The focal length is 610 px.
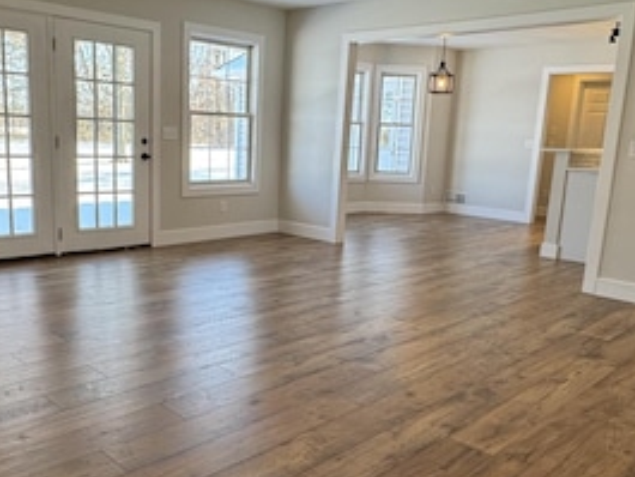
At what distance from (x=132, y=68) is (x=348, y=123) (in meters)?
2.42

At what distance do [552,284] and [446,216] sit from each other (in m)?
4.29

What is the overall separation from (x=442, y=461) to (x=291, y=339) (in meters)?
1.50

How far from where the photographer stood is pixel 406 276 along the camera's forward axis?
18.5 ft

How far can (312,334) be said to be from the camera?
3.85m

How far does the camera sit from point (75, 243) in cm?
580

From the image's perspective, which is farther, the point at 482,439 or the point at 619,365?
the point at 619,365

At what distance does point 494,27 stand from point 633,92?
1443 millimetres

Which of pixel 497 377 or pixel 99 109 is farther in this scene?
pixel 99 109

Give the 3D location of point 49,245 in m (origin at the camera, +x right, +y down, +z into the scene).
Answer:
(-2.55, 0.08, 5.62)

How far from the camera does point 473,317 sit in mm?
4441

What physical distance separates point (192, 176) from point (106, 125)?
1.16 meters

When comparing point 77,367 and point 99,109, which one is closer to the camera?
point 77,367

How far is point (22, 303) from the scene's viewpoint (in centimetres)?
414

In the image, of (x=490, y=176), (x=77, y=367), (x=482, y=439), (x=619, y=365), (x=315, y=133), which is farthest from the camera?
(x=490, y=176)

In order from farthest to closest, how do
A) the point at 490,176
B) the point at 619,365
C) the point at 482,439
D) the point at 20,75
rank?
1. the point at 490,176
2. the point at 20,75
3. the point at 619,365
4. the point at 482,439

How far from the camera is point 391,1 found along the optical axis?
649cm

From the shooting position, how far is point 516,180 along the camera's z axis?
9.69 m

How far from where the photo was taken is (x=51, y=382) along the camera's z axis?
288 centimetres

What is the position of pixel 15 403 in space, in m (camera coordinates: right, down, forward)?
(-1.36, 0.75, 2.63)

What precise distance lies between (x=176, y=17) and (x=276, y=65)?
1470 millimetres

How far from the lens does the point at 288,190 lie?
763 cm

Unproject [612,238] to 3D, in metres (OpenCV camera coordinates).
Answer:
(2.38, 0.02, 5.18)
